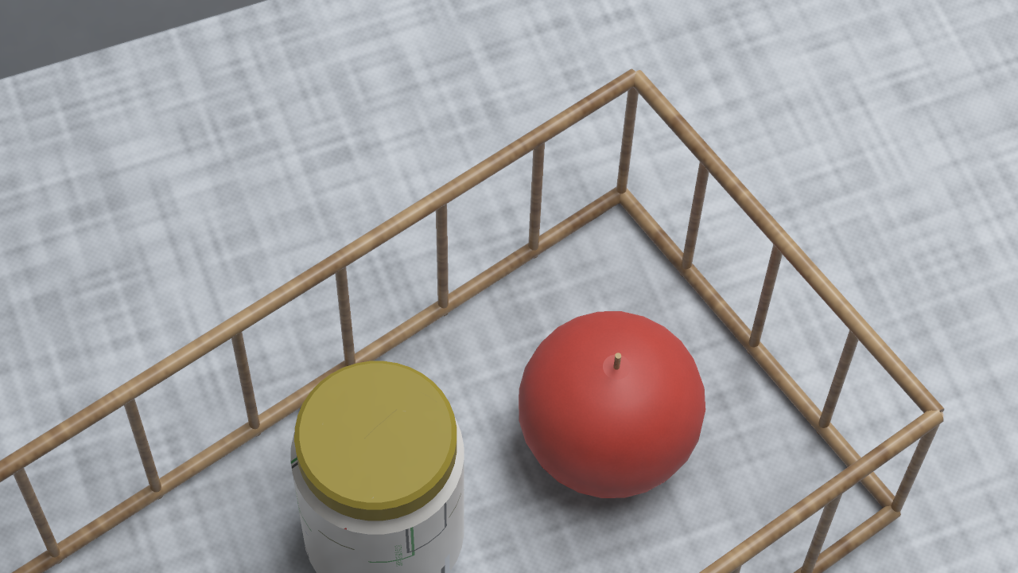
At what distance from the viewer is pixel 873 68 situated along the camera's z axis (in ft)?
3.451

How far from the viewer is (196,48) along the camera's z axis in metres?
1.050

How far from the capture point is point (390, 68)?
104.7cm

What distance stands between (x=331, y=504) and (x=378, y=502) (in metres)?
0.020

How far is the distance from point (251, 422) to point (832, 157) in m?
0.291

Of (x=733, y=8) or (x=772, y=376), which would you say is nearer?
(x=772, y=376)

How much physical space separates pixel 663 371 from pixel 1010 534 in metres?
0.168

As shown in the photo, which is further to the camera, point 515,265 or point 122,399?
point 515,265

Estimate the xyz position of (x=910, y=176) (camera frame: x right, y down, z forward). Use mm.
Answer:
(181, -50, 1025)

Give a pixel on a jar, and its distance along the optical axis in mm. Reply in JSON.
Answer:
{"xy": [378, 473], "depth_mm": 840}

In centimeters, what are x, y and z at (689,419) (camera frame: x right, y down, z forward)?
(7.3, 5.3, 90.9)

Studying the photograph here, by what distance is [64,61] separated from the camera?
1.046m

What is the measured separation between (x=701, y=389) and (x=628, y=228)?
116 mm

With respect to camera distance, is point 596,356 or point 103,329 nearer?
point 596,356

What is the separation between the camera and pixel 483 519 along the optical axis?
945 millimetres

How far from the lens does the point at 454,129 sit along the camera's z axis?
1.033 meters

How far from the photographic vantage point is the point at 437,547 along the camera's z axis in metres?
0.888

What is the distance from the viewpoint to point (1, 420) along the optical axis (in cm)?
96.2
